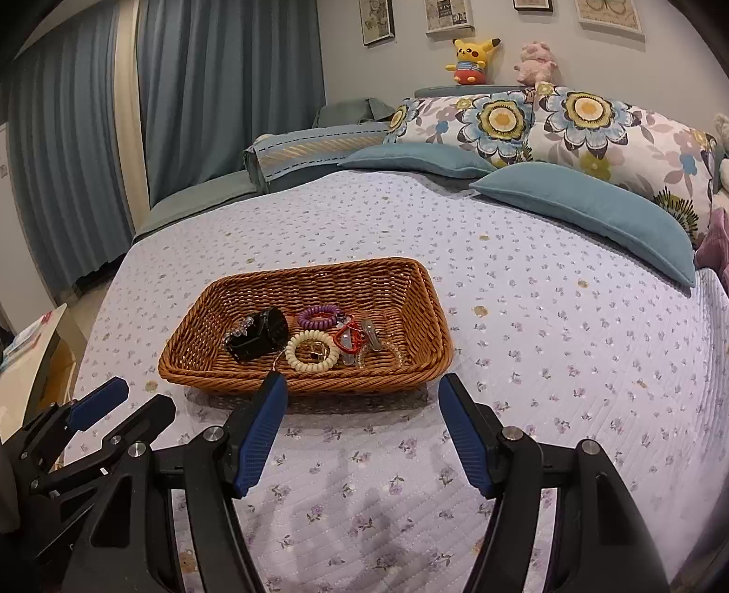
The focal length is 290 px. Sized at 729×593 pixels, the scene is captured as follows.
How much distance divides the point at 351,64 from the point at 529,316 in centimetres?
221.6

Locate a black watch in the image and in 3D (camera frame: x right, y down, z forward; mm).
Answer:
(261, 338), at (-105, 43, 277)

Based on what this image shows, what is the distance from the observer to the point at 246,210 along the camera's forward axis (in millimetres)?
866

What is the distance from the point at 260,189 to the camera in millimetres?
1237

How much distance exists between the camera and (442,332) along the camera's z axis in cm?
24.2

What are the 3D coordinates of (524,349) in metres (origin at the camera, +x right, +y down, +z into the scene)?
(0.183, 0.059, 0.286)

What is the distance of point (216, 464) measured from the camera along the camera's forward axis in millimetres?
62

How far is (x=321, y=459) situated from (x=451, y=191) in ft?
2.552

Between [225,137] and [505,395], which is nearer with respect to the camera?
[505,395]

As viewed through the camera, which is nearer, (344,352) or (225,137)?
(344,352)

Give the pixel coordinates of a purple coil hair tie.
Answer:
(320, 316)

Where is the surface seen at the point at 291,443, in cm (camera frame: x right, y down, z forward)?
(-6.6, 13.2, 22.6)

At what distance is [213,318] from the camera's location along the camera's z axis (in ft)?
1.100

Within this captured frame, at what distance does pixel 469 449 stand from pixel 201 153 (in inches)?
97.67

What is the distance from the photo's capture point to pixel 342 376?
0.701ft

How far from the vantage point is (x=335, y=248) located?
1.792 ft

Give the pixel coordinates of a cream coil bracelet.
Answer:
[314,350]

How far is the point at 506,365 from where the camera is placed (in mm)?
270

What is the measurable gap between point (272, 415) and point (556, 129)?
0.984 meters

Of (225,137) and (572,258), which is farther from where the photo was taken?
(225,137)

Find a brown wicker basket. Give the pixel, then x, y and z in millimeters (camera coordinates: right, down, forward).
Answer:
[430,314], at (63, 17, 268)
